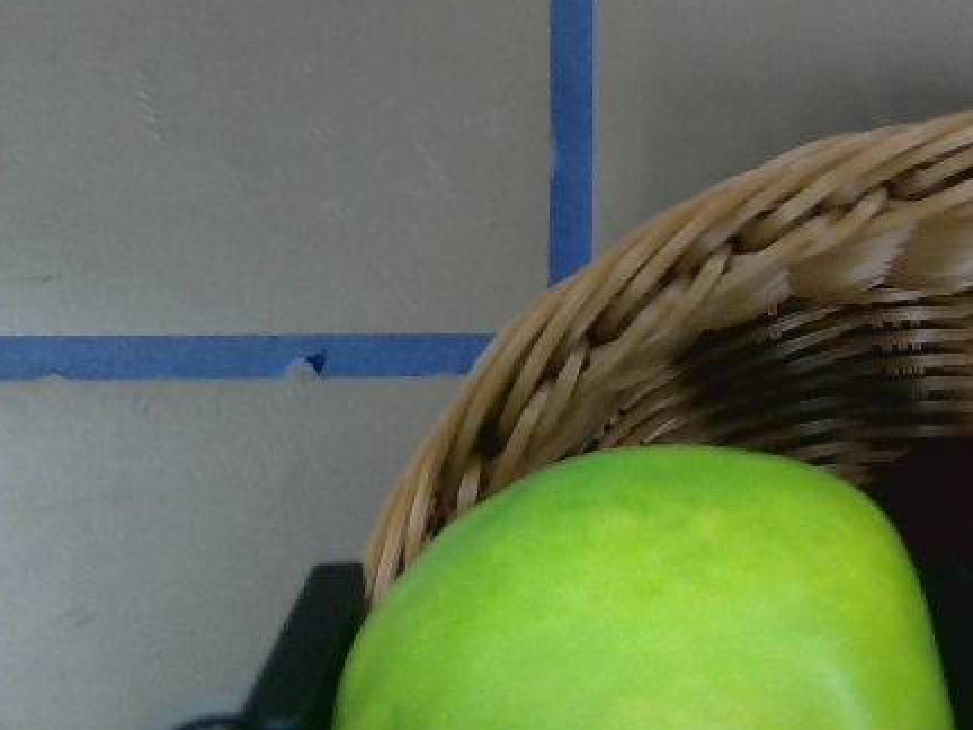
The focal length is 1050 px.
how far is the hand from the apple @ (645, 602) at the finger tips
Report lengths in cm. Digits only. 3.5
